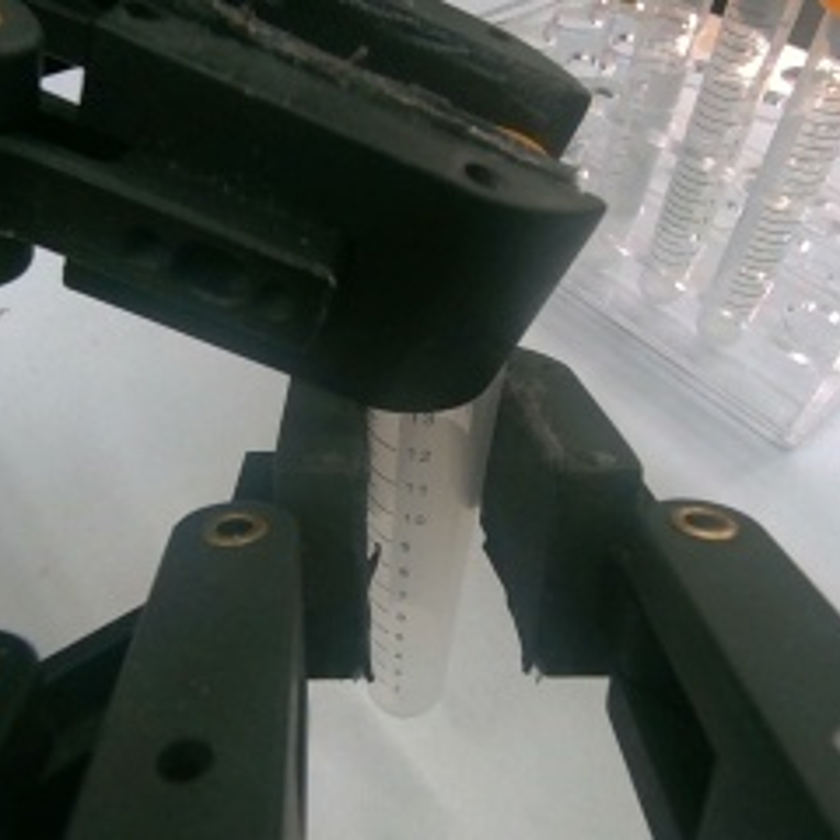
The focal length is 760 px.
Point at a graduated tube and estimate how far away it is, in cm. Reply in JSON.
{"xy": [743, 61], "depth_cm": 18.9}
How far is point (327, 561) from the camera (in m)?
0.079
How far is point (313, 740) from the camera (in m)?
0.172
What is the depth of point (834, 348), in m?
0.204
